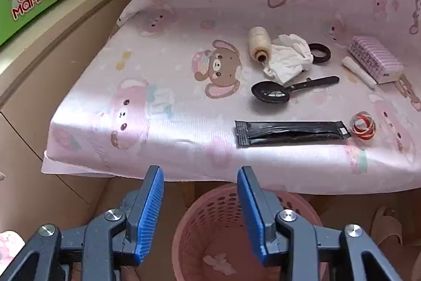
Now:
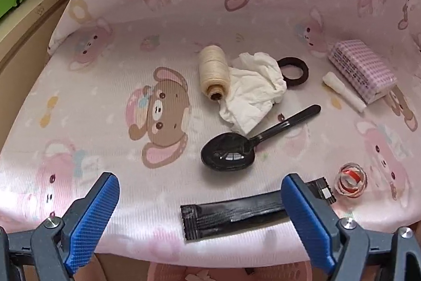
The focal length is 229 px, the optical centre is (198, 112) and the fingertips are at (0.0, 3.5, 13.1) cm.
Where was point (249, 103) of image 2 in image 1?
[285, 66]
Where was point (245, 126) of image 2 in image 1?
[283, 78]
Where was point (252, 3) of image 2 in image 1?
[288, 2]
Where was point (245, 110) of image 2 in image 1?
[282, 69]
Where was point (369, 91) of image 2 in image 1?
[379, 72]
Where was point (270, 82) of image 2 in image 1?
[301, 54]
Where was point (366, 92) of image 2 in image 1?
[376, 73]
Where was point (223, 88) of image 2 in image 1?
[266, 53]
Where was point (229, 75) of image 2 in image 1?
[271, 47]
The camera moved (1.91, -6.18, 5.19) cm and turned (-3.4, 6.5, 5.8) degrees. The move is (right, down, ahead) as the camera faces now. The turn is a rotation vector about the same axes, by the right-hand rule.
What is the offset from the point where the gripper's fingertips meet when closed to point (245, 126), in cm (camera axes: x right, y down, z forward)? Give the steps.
Match in image 1: (283, 78)
Lens distortion: small
Without the rotation = (283, 78) rotated by (3.4, -6.5, -5.8) degrees = (251, 58)
Disparity in y = 58 - 126 = -68 px
Pixels from centre = 58 - 112 = -54 px
Depth = (focal length * move down - pixels from centre * move ahead) / disparity = (229 * (-6.18) - (-54) * 5.19) / (-68) = (-1415.22 - (-280.26)) / (-68) = -1134.96 / (-68) = 16.7 cm
Right of the camera = (x - centre x) * depth / focal length = (245 - 198) * 16.7 / 229 = 3.4 cm
Down from the camera = (y - centre y) * depth / focal length = (126 - 112) * 16.7 / 229 = 1.0 cm
Offset = (right, down, depth) - fingertips = (3.4, 1.0, 16.7) - (0.0, 3.5, 13.1) = (3.4, -2.5, 3.6) cm
Is that point where the fingertips would close? no
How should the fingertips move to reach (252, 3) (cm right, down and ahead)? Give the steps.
Match in image 1: (288, 2)
Lens distortion: too large to triangulate
Depth ~ 23.8 cm
Right of the camera ~ 6.1 cm
Down from the camera ~ -12.6 cm
Offset = (right, down, depth) - fingertips = (6.1, -12.6, 23.8) - (0.0, 3.5, 13.1) = (6.1, -16.1, 10.7) cm
Is that point where the fingertips would close? no
